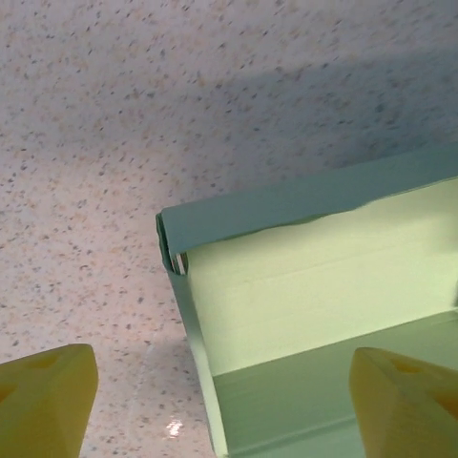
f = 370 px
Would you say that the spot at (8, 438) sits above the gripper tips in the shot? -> No.
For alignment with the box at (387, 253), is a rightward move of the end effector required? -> Yes.
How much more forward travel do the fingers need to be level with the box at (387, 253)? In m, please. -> 0.085m.
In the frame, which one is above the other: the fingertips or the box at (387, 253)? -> The box at (387, 253).
